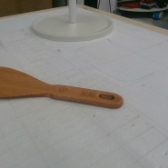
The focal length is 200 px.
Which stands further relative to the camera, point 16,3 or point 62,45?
point 16,3

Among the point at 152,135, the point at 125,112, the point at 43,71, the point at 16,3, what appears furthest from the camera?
the point at 16,3

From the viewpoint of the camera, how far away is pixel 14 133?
207mm

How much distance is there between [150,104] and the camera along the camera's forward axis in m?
0.255

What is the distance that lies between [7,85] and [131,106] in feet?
0.547

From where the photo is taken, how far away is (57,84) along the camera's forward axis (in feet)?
0.905

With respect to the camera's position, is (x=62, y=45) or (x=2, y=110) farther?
(x=62, y=45)

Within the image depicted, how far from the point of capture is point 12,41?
423 mm

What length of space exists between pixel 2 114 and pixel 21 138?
0.046m

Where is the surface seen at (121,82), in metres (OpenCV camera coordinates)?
(0.052, -0.003, 0.289)

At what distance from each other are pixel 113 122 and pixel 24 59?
0.203 m

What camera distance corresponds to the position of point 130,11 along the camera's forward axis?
2.882 m

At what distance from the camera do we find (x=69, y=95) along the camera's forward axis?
0.255 m

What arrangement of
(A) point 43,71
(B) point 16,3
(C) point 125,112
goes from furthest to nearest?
(B) point 16,3 → (A) point 43,71 → (C) point 125,112

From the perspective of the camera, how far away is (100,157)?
0.626 feet

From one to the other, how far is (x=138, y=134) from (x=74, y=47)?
0.754ft

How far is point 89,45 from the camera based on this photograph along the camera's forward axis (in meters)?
0.404

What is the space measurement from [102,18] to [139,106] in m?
0.336

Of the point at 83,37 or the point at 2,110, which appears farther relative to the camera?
the point at 83,37

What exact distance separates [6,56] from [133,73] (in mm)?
228

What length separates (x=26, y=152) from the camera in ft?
0.624

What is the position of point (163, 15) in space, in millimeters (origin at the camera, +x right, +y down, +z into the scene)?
(1146, -1012, 2961)

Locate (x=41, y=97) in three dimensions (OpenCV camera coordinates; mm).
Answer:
(-57, 18, 259)
